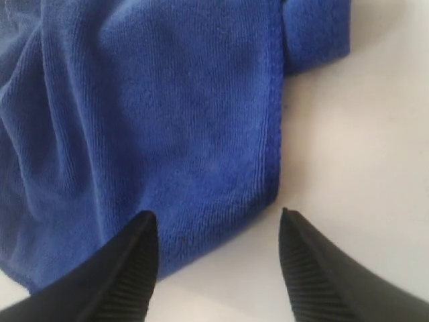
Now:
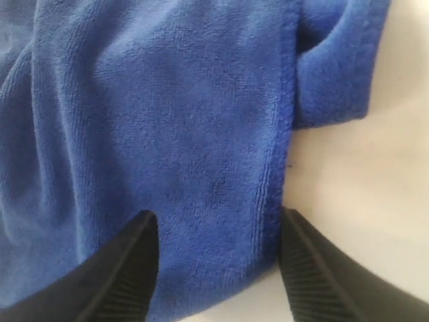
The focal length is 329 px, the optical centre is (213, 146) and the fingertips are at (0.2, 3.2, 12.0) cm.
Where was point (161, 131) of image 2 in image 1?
[163, 90]
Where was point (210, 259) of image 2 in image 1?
[215, 200]
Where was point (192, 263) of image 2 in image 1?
[199, 206]
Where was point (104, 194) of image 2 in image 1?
[116, 156]
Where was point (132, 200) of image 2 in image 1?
[142, 160]
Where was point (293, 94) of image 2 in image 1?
[281, 39]
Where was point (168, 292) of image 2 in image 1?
[180, 234]
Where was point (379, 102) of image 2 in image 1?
[361, 40]
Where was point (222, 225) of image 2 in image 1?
[225, 170]
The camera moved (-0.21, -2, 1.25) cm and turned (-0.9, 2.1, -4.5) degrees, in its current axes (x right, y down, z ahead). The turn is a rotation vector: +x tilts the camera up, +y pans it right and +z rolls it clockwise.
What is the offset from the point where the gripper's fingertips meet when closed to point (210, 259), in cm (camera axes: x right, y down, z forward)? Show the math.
In image 1: (215, 200)
Lens distortion: small
Corrected for the turn = (215, 200) rotated by (0.9, -2.1, 4.5) degrees = (199, 194)
Disparity in y = 194 - 259 = -65 px
Pixels from centre = 194 - 146 = 48 px
Depth = (focal length × move down - pixels from centre × move ahead) / disparity = (329 × (-2) - 48 × 1.25) / (-65) = (-658 - 60) / (-65) = -718 / (-65) = 11.0 cm
Right of the camera = (x - centre x) × depth / focal length = (210 - 213) × 11.0 / 329 = -0.1 cm
Down from the camera = (y - centre y) × depth / focal length = (259 - 146) × 11.0 / 329 = 3.8 cm
Offset = (right, down, depth) - fingertips = (-0.1, 3.8, 11.0) - (0.2, 3.2, 12.0) = (-0.3, 0.6, -1.0) cm
Would the fingertips close on that exact spot? yes
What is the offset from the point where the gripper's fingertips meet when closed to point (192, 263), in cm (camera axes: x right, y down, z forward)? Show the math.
In image 1: (199, 206)
Lens distortion: small
Corrected for the turn = (199, 206) rotated by (0.9, -2.1, 4.5) degrees = (182, 199)
Disparity in y = 199 - 263 = -64 px
Pixels from centre = 199 - 146 = 53 px
Depth = (focal length × move down - pixels from centre × move ahead) / disparity = (329 × (-2) - 53 × 1.25) / (-64) = (-658 - 66.25) / (-64) = -724.25 / (-64) = 11.3 cm
Right of the camera = (x - centre x) × depth / focal length = (192 - 213) × 11.3 / 329 = -0.7 cm
Down from the camera = (y - centre y) × depth / focal length = (263 - 146) × 11.3 / 329 = 4.0 cm
Offset = (right, down, depth) - fingertips = (-0.7, 4.0, 11.3) - (0.2, 3.2, 12.0) = (-0.9, 0.8, -0.7) cm
Would the fingertips close on that exact spot? yes
